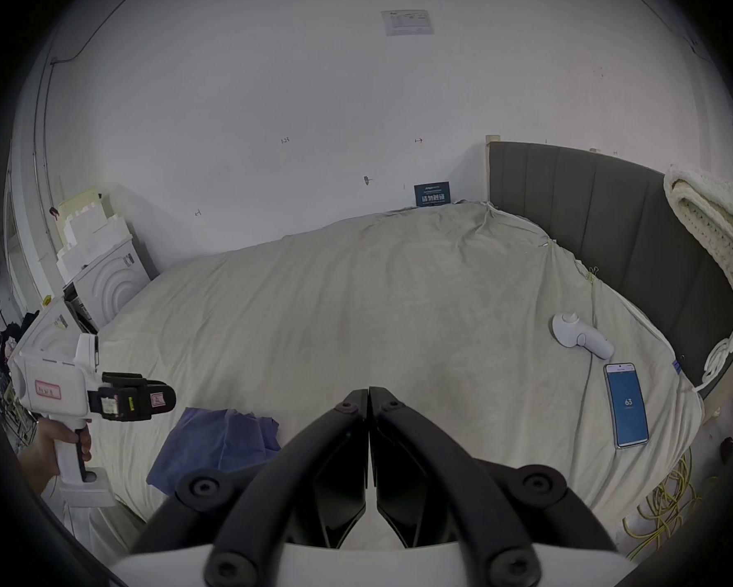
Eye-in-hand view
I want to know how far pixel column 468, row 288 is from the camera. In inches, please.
19.3 inches
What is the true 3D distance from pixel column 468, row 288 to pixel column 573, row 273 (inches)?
10.6 inches
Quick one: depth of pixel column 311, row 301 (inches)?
22.4 inches
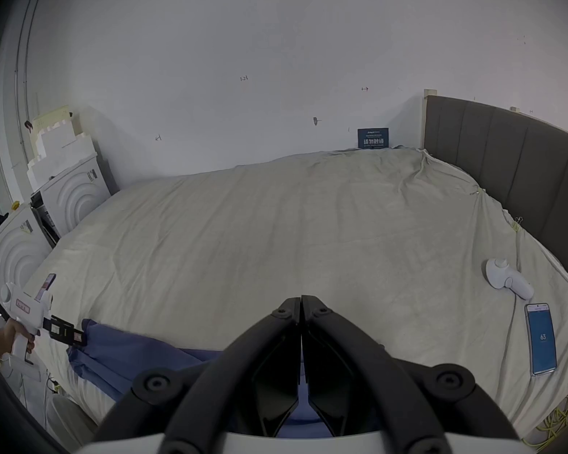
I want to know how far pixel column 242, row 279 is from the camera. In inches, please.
16.8 inches
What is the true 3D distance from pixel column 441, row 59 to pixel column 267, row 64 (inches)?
37.7 inches
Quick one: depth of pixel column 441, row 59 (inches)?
24.5 inches
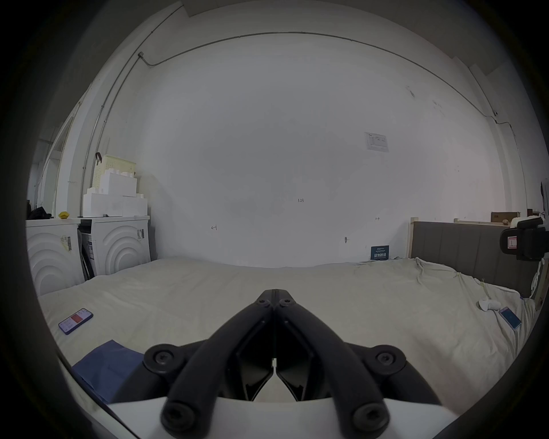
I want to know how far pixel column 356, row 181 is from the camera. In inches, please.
43.4 inches
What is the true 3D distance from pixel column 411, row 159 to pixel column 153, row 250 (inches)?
98.6 inches
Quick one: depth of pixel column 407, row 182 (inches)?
42.1 inches
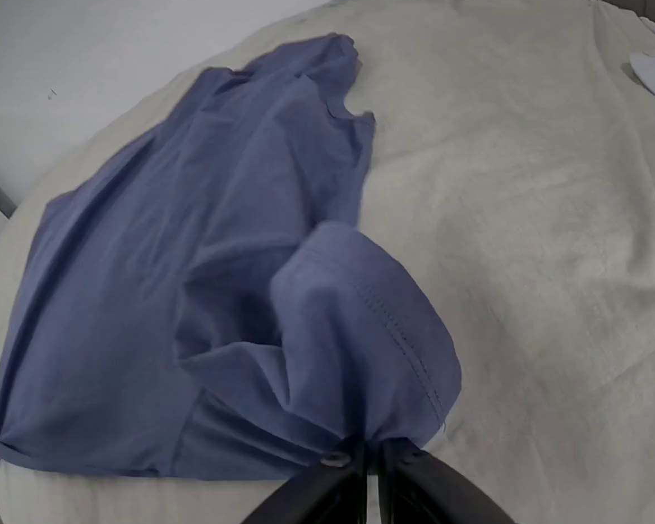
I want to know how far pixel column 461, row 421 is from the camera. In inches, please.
4.4 inches
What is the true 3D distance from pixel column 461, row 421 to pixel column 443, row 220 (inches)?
4.2 inches
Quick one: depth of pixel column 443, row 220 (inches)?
6.6 inches
